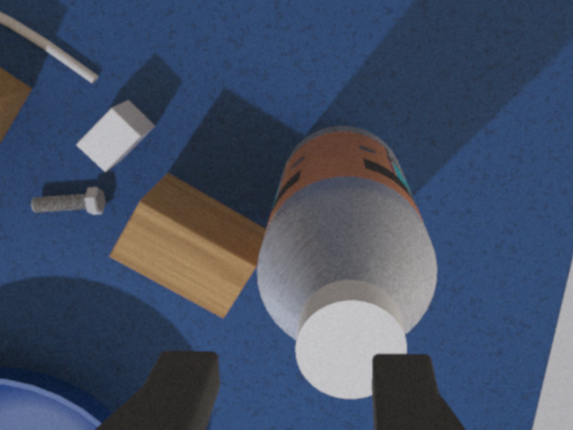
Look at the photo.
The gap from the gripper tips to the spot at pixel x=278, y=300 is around 8.6 cm.
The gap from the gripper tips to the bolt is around 23.7 cm.
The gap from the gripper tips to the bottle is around 7.2 cm.
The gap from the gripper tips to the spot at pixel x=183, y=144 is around 22.0 cm.
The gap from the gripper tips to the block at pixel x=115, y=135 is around 20.7 cm.
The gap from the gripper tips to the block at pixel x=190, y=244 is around 17.4 cm.
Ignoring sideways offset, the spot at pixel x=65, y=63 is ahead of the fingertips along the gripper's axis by 20.1 cm.
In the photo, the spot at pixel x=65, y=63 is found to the left of the gripper.
